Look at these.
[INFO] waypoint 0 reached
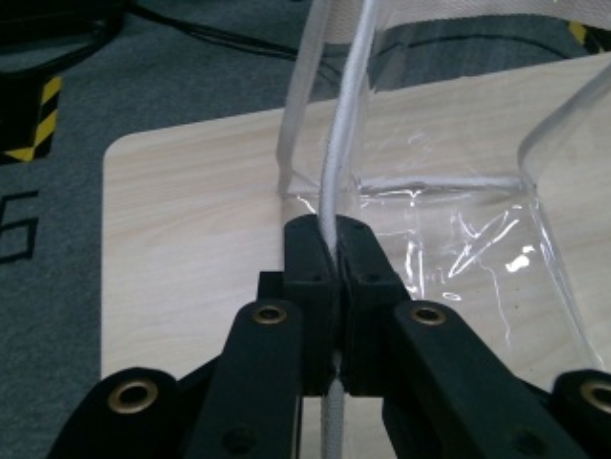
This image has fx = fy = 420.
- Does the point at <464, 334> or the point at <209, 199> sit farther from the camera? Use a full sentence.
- Of the pair the point at <464, 334> and the point at <209, 199>, the one farther out is the point at <209, 199>.
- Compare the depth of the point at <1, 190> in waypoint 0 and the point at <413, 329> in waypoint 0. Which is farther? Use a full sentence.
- Between the point at <413, 329> in waypoint 0 and the point at <1, 190> in waypoint 0, the one that lies farther from the camera is the point at <1, 190> in waypoint 0.
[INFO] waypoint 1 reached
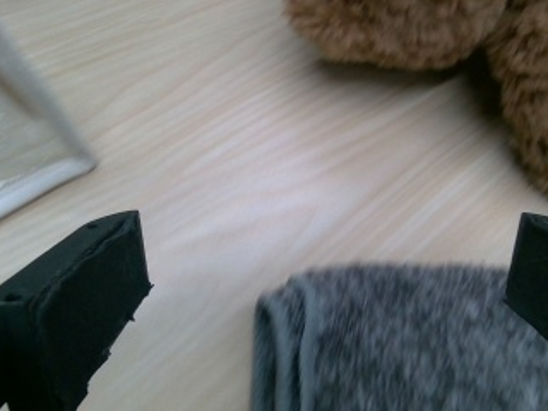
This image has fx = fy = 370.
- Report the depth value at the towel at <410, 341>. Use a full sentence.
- From the lens, the towel at <410, 341> is about 135 mm away.
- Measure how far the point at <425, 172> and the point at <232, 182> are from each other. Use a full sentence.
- The vector from the point at <425, 172> to the point at <232, 182> has a length of 102 mm.
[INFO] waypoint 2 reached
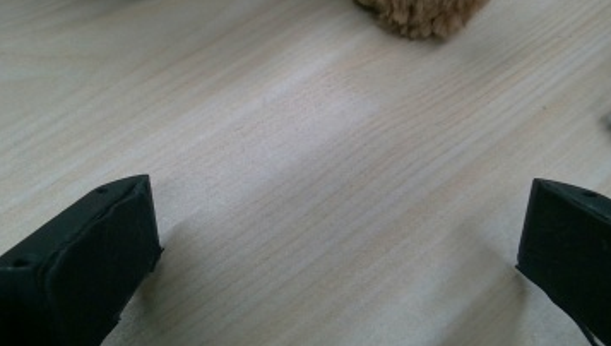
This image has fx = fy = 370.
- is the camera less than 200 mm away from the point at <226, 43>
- Yes
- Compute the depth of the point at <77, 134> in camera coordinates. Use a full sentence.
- The distance from the camera to the point at <77, 134> is 113 mm.
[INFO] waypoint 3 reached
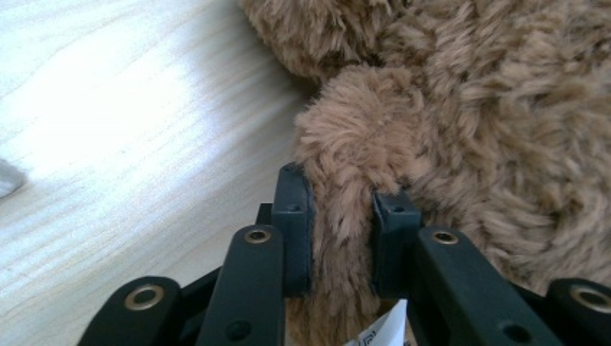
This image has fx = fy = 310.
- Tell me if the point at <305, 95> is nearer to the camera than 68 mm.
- No
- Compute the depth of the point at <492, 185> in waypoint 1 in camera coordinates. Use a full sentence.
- The point at <492, 185> in waypoint 1 lies at roughly 190 mm from the camera.
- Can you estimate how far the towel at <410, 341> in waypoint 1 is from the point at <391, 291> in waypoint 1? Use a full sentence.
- The point at <391, 291> in waypoint 1 and the towel at <410, 341> in waypoint 1 are 19 mm apart.
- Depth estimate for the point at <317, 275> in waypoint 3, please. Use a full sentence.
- The point at <317, 275> in waypoint 3 sits 86 mm from the camera.
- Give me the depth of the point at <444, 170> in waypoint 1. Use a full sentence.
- The range from the camera to the point at <444, 170> in waypoint 1 is 195 mm.
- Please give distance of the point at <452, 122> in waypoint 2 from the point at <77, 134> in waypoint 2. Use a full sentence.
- Measured point to point, the point at <452, 122> in waypoint 2 and the point at <77, 134> in waypoint 2 are 117 mm apart.
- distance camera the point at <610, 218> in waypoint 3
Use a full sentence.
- The depth of the point at <610, 218> in waypoint 3 is 75 mm.
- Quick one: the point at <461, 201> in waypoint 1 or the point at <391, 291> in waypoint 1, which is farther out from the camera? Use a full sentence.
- In terms of distance to the camera, between the point at <391, 291> in waypoint 1 and the point at <461, 201> in waypoint 1 the larger belongs to the point at <461, 201> in waypoint 1.
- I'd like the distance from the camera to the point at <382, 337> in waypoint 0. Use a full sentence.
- The camera's distance to the point at <382, 337> in waypoint 0 comes out to 81 mm.
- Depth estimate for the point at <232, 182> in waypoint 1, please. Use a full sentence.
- From where the picture was taken, the point at <232, 182> in waypoint 1 is about 191 mm away.
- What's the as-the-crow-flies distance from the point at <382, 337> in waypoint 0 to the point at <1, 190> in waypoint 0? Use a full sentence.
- The 3D distance between the point at <382, 337> in waypoint 0 and the point at <1, 190> in waypoint 0 comes to 1335 mm.
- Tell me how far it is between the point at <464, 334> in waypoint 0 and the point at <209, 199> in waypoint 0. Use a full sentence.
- The direct distance between the point at <464, 334> in waypoint 0 and the point at <209, 199> in waypoint 0 works out to 286 mm.
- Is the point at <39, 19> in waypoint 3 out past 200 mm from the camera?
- No
